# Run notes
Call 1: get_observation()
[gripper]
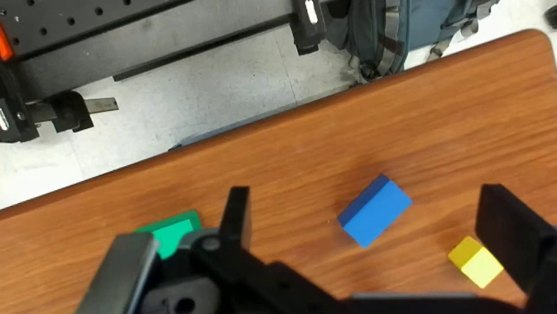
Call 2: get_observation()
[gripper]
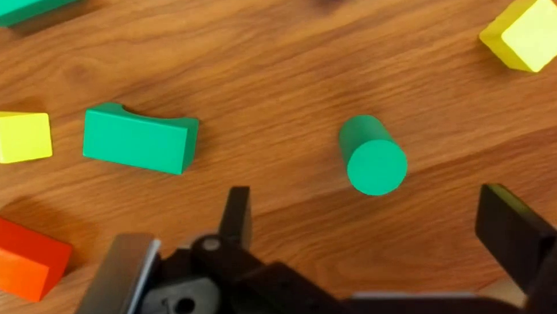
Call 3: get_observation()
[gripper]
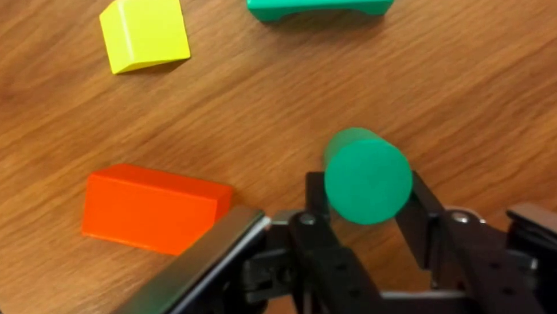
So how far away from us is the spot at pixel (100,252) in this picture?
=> 0.227 m
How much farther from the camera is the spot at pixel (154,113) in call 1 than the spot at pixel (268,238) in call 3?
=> 0.983 m
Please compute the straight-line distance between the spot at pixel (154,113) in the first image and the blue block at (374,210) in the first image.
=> 0.853 m
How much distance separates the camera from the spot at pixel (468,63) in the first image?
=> 0.359 m
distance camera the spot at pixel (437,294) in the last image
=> 0.094 m
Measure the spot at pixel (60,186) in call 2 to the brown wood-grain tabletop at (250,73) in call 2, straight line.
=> 0.152 m
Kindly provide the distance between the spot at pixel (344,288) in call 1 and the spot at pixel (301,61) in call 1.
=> 0.754 m
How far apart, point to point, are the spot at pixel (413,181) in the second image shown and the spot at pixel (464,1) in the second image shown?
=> 0.114 m
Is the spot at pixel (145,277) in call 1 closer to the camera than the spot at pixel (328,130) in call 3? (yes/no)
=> yes
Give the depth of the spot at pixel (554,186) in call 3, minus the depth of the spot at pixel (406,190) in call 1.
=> -0.197 m
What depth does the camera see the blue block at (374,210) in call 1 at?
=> 0.361 m
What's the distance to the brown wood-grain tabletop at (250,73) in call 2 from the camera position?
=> 0.262 m
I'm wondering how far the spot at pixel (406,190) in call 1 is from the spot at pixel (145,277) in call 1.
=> 0.322 m
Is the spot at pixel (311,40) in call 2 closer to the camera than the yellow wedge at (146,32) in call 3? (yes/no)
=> no
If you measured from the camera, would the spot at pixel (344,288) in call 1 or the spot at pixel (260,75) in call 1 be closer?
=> the spot at pixel (344,288) in call 1
